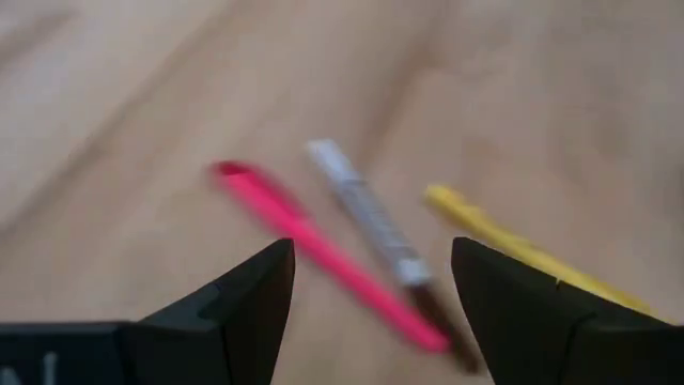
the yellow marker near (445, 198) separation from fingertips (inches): 4
